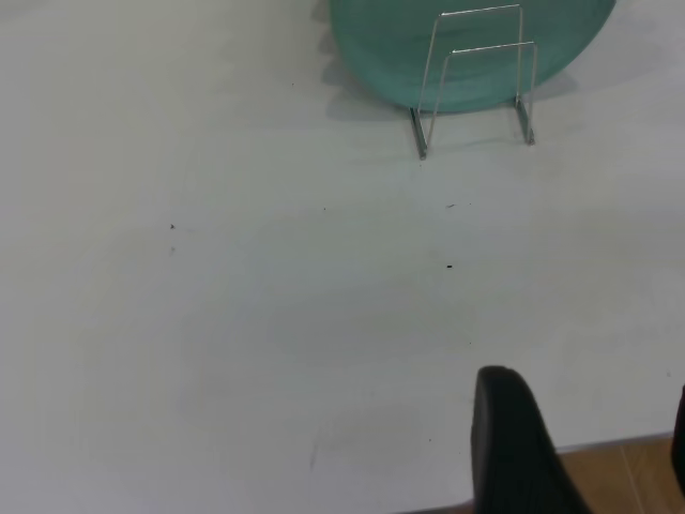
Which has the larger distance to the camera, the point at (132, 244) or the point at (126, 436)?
point at (132, 244)
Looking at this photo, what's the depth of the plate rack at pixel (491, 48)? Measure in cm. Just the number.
47.3
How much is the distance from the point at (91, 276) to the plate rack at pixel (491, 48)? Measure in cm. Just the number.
33.6
